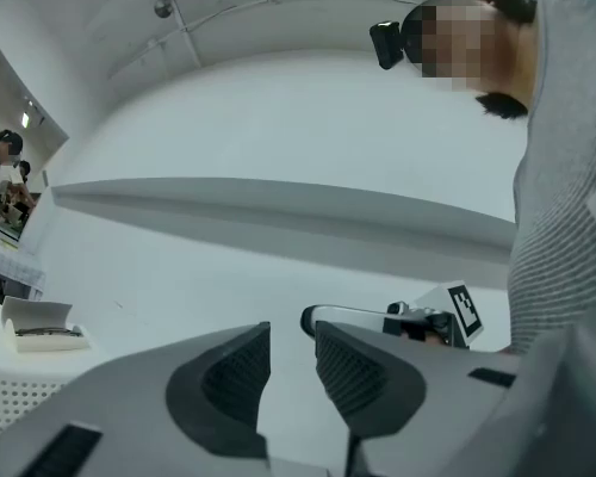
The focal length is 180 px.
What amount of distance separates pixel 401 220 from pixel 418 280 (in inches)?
7.06

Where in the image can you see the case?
[43, 317]

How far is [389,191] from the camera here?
402mm

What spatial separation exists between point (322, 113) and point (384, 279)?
0.60 m

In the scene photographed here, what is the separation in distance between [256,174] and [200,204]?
12.87 inches

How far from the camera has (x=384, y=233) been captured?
52.1cm

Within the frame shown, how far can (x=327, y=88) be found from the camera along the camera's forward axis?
68.1 cm

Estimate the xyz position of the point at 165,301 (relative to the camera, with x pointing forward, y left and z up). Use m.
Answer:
(0.509, 0.449, -0.218)

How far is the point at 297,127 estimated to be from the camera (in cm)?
55.0

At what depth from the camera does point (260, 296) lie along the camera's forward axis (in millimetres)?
485

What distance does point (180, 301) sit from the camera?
0.50m

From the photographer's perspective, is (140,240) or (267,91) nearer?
(140,240)

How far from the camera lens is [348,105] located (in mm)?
593

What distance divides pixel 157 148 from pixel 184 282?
612 millimetres

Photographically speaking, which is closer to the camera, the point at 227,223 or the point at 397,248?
the point at 397,248

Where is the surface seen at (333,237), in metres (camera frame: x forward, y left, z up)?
(0.534, -0.105, 0.002)

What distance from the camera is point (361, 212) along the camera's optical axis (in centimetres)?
49.9

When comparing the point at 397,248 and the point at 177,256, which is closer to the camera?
the point at 397,248
